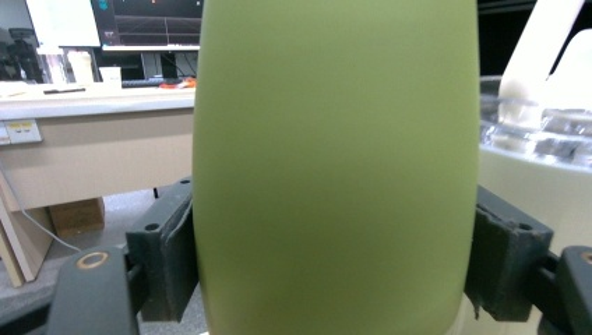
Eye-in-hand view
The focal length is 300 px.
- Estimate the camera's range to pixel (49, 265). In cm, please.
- 133.9 cm
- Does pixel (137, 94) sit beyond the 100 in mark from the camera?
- nope
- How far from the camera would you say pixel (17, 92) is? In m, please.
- 1.133 m
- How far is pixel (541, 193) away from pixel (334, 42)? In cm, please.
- 9.2 cm
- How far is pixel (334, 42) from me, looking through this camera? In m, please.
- 0.051 m
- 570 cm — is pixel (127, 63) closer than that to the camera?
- yep
